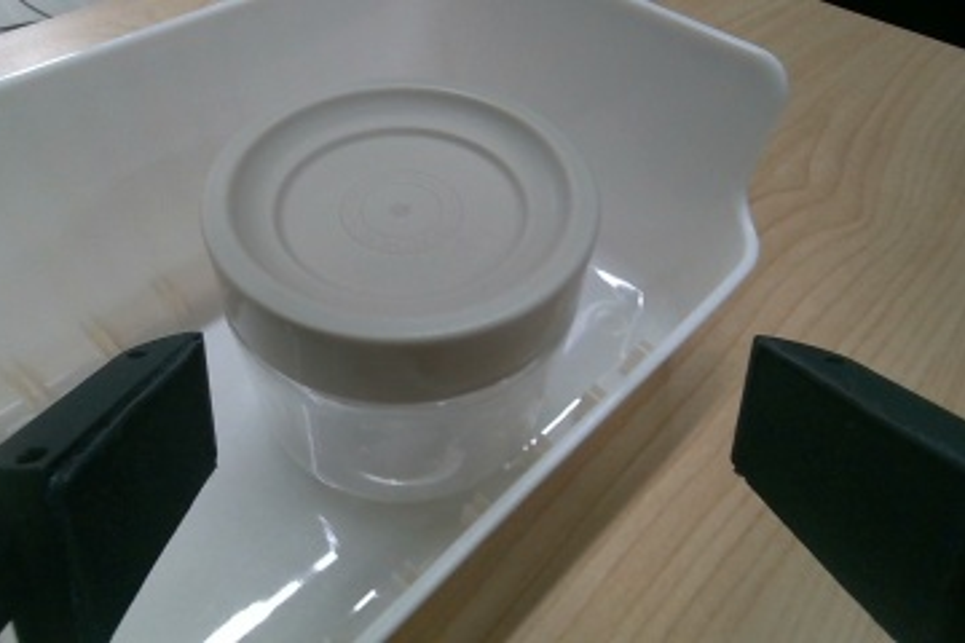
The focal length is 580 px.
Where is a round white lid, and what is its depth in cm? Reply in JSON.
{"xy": [400, 215], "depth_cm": 11.8}
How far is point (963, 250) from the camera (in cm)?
23.8
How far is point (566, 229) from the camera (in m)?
0.110
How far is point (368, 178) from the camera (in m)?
0.124
